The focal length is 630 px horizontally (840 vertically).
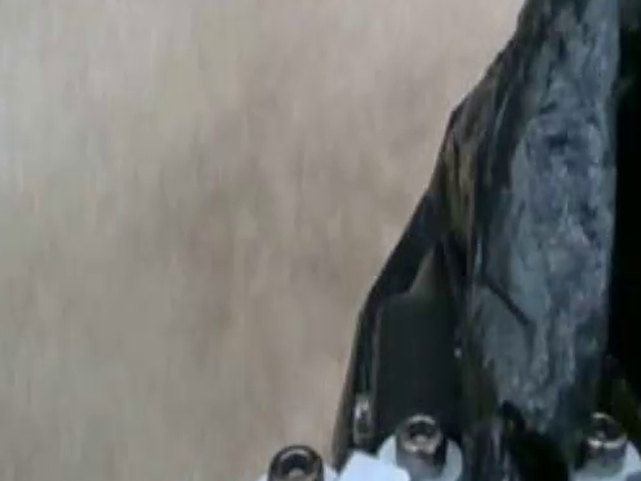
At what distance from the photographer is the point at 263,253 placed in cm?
42.3

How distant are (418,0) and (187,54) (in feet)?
0.647

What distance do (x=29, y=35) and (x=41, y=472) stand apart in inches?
8.94

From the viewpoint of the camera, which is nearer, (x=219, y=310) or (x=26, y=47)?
(x=219, y=310)

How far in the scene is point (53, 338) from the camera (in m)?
0.380

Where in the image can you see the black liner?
(542, 246)

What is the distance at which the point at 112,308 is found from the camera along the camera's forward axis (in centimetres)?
39.2

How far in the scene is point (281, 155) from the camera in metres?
0.455

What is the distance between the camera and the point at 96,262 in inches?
15.82

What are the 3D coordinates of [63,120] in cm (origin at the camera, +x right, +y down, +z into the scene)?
(-16.3, -5.7, 43.7)

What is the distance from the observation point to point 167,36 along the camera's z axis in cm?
47.8

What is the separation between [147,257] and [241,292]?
5.9cm

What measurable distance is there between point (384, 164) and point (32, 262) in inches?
9.19

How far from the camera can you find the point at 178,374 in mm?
383

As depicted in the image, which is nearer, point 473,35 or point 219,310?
point 219,310

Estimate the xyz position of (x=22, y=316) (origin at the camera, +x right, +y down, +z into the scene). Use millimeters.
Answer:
(-167, 33, 382)

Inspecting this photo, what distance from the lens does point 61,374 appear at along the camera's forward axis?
37.3cm
